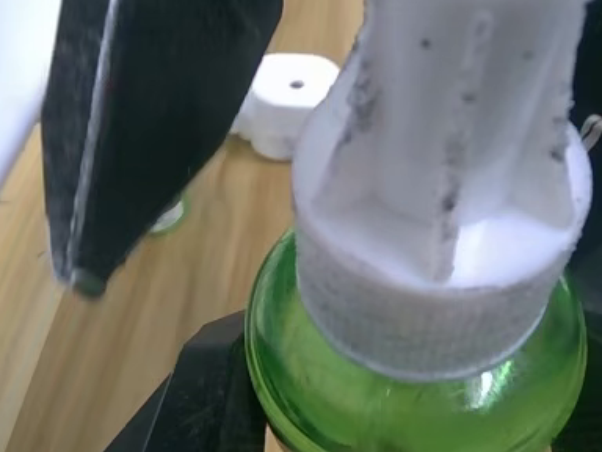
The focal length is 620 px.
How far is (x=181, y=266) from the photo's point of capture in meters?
0.321

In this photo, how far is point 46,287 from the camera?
309 mm

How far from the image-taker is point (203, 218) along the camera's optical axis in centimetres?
34.5

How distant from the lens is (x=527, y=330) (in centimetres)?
5.8

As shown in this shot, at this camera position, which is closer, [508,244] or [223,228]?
[508,244]

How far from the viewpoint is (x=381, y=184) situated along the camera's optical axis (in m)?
0.053

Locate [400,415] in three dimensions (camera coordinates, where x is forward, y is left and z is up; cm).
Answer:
(6.2, -1.0, -1.9)

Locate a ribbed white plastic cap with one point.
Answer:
(433, 214)

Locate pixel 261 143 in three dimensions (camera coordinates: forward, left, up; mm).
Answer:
(372, 23, 48)

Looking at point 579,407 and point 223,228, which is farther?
point 223,228

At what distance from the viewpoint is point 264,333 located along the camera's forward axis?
70mm

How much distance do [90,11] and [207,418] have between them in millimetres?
44

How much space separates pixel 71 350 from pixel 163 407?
0.237 metres

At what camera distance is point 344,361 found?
62 mm

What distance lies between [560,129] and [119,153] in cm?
4.5

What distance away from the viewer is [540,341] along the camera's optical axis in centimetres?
6.5

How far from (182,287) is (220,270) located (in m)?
0.021
